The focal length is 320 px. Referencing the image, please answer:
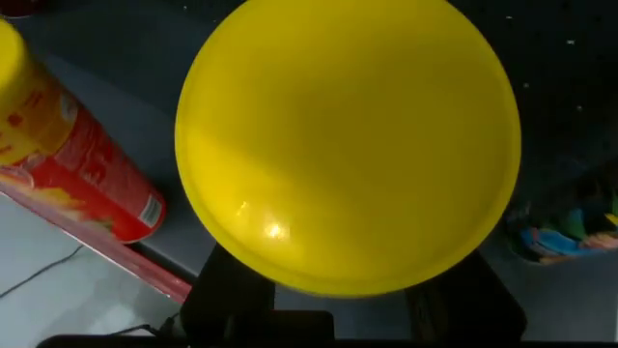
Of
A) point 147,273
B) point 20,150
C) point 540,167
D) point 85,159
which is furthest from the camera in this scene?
point 540,167

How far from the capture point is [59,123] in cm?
17.6

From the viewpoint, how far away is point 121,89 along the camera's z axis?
16.11 inches

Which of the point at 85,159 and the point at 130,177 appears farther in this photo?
the point at 130,177

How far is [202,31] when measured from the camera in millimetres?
462

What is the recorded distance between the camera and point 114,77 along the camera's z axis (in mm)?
417

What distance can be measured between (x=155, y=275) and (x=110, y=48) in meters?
0.325

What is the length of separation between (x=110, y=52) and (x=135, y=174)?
26.5 centimetres

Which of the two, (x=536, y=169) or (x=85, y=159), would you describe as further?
(x=536, y=169)

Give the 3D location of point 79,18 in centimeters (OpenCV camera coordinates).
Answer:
(-32.8, -22.4, 45.5)

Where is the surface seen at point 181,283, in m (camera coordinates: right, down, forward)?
(-0.121, 0.105, 0.302)

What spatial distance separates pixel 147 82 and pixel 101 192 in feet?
0.794

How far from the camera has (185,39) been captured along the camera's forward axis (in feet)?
1.491

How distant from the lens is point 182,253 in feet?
1.029

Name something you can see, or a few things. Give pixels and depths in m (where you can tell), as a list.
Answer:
- yellow lid (349, 145)
- red can (78, 165): 0.199 m

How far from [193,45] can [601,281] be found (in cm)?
58.5

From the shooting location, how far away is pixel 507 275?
346 millimetres

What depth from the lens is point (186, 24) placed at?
18.35 inches
